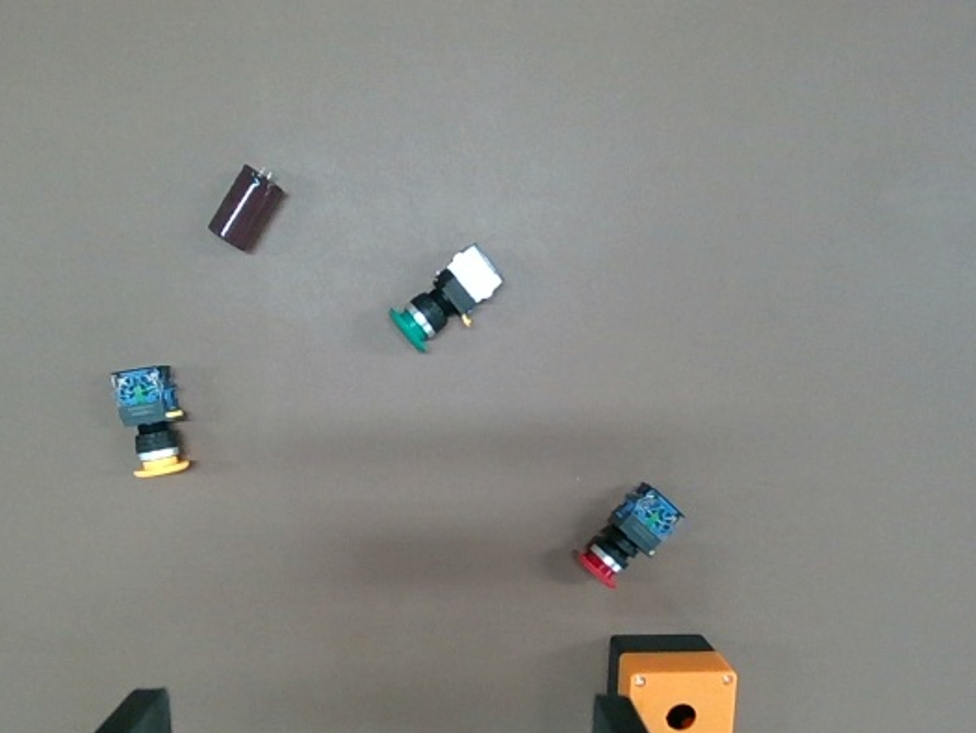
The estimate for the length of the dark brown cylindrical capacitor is 5 cm.
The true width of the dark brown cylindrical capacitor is 3 cm.
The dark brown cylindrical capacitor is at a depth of 49 cm.
